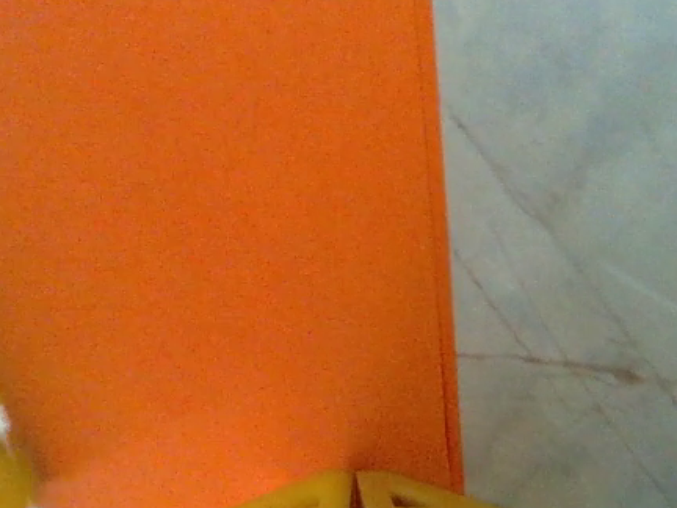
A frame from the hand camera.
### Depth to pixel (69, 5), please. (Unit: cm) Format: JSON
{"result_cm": 8.1}

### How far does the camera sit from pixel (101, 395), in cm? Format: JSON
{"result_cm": 10.8}

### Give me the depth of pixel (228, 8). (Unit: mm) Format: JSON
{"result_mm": 69}

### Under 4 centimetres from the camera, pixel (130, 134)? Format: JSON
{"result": false}

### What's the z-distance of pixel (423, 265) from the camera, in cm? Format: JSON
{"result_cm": 6.8}

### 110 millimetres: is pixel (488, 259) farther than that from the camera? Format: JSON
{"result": false}

